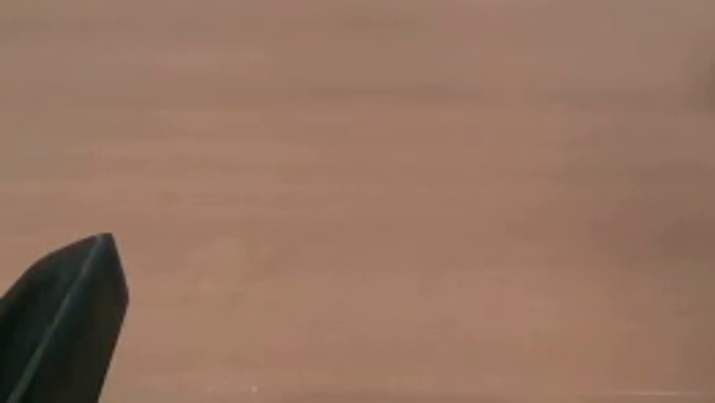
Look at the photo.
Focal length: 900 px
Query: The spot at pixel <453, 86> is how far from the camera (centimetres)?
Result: That's 61.1 centimetres.
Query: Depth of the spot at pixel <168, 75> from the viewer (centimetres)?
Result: Estimated at 63.5 centimetres.
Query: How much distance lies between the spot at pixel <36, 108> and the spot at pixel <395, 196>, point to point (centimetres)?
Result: About 25.8 centimetres, straight-line.
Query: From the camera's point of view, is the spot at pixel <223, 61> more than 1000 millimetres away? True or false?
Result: false
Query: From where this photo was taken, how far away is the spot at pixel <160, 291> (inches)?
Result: The depth is 17.8 inches.
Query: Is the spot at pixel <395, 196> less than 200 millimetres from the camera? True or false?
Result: false
